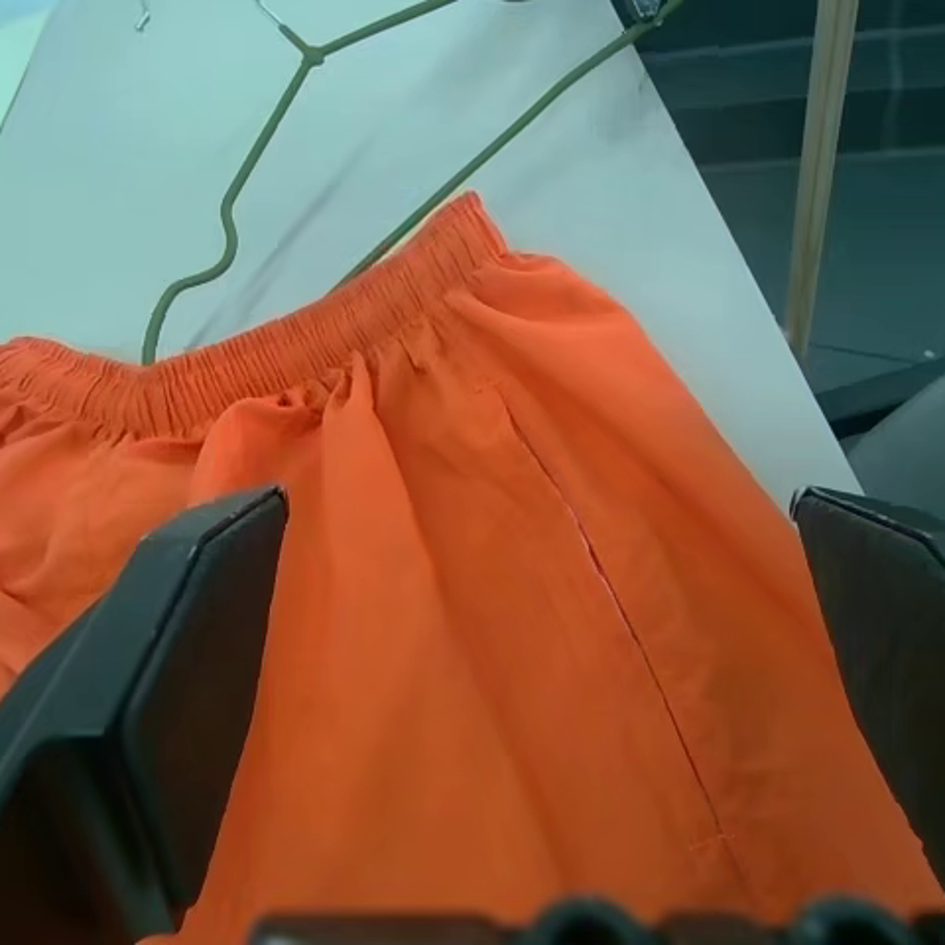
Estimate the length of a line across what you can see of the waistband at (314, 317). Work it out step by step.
Actual span: about 18.0 cm
Edge pixels: (45, 405), (491, 261)
Apparent span = sqrt((491 - 45)^2 + (405 - 261)^2) = 469 px
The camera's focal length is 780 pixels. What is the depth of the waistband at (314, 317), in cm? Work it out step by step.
Distance from the camera = focal length * actual span / apparent span = 780 * 18.0 / 469 = 29.9 cm
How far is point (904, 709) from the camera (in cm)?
8.0
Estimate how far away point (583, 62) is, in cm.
37.7
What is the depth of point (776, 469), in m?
0.220
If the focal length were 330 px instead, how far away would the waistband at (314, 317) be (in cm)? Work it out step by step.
Distance from the camera = focal length * actual span / apparent span = 330 * 18.0 / 469 = 12.7 cm
